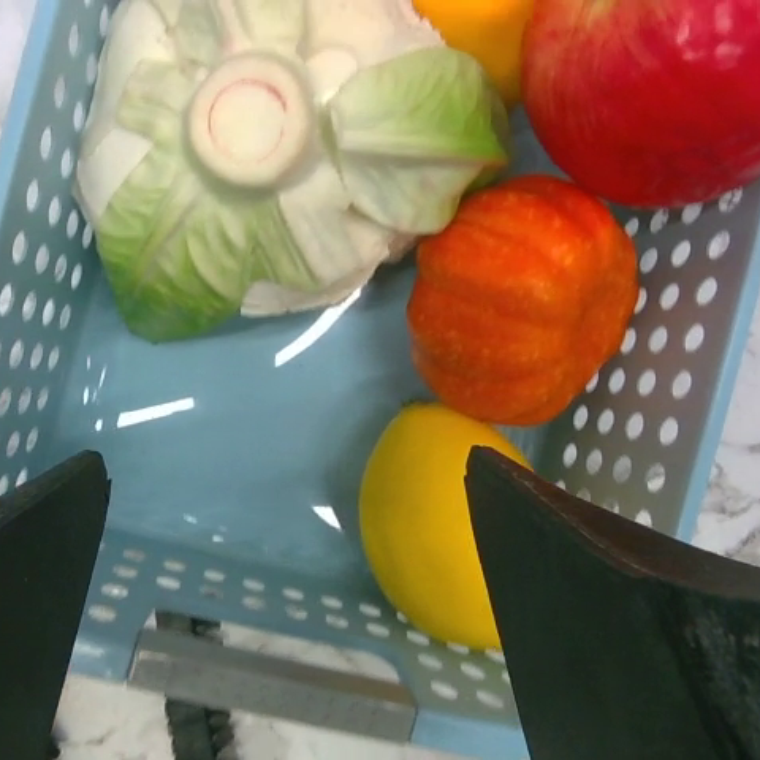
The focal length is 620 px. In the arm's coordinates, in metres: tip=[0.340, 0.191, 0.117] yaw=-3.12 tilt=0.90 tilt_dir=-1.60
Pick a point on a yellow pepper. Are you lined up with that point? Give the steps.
Yellow pepper: at (480, 27)
Spot straight below the gripper: (278, 439)
Gap right in the picture ~ 0.063 m
Gap up in the picture ~ 0.130 m
Picture right, in the arm's axes = (cos(yaw), sin(yaw)) = (cos(-3.12), sin(-3.12)) = (-1.000, -0.022)
Picture up, in the arm's axes = (-sin(yaw), cos(yaw)) = (0.022, -1.000)
Move = gap right * picture right + gap up * picture up = 0.063 * (-1.000, -0.022) + 0.130 * (0.022, -1.000) = (-0.060, -0.131) m
New position = tip + move = (0.340, 0.191) + (-0.060, -0.131) = (0.280, 0.060) m
Distance to move = sqrt((-0.060)**2 + (-0.131)**2) = 0.144 m
Lined up (within 0.02 m)? 0.144 >= 0.02, so no
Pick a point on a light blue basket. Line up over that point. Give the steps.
Light blue basket: at (236, 436)
Spot straight below the gripper: (278, 439)
Gap right in the picture ~ -0.017 m
Gap up in the picture ~ 0.001 m
Picture right, in the arm's axes = (cos(yaw), sin(yaw)) = (cos(-3.12), sin(-3.12)) = (-1.000, -0.022)
Picture up, in the arm's axes = (-sin(yaw), cos(yaw)) = (0.022, -1.000)
Move = gap right * picture right + gap up * picture up = -0.017 * (-1.000, -0.022) + 0.001 * (0.022, -1.000) = (0.017, -0.001) m
New position = tip + move = (0.340, 0.191) + (0.017, -0.001) = (0.357, 0.190) m
Distance to move = sqrt(0.017**2 + (-0.001)**2) = 0.017 m
Lined up before moving (within 0.02 m)? 0.017 < 0.02, so yes
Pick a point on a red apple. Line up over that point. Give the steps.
Red apple: at (662, 102)
Spot straight below the gripper: (278, 439)
Gap right in the picture ~ 0.091 m
Gap up in the picture ~ 0.085 m
Picture right, in the arm's axes = (cos(yaw), sin(yaw)) = (cos(-3.12), sin(-3.12)) = (-1.000, -0.022)
Picture up, in the arm's axes = (-sin(yaw), cos(yaw)) = (0.022, -1.000)
Move = gap right * picture right + gap up * picture up = 0.091 * (-1.000, -0.022) + 0.085 * (0.022, -1.000) = (-0.089, -0.087) m
New position = tip + move = (0.340, 0.191) + (-0.089, -0.087) = (0.251, 0.104) m
Distance to move = sqrt((-0.089)**2 + (-0.087)**2) = 0.124 m
Lined up before moving (within 0.02 m)? 0.124 >= 0.02, so no
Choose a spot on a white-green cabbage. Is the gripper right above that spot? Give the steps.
White-green cabbage: at (276, 143)
Spot straight below the gripper: (278, 439)
Gap right in the picture ~ -0.001 m
Gap up in the picture ~ 0.081 m
Picture right, in the arm's axes = (cos(yaw), sin(yaw)) = (cos(-3.12), sin(-3.12)) = (-1.000, -0.022)
Picture up, in the arm's axes = (-sin(yaw), cos(yaw)) = (0.022, -1.000)
Move = gap right * picture right + gap up * picture up = -0.001 * (-1.000, -0.022) + 0.081 * (0.022, -1.000) = (0.003, -0.081) m
New position = tip + move = (0.340, 0.191) + (0.003, -0.081) = (0.343, 0.110) m
Distance to move = sqrt(0.003**2 + (-0.081)**2) = 0.081 m
Lined up (within 0.02 m)? 0.081 >= 0.02, so no
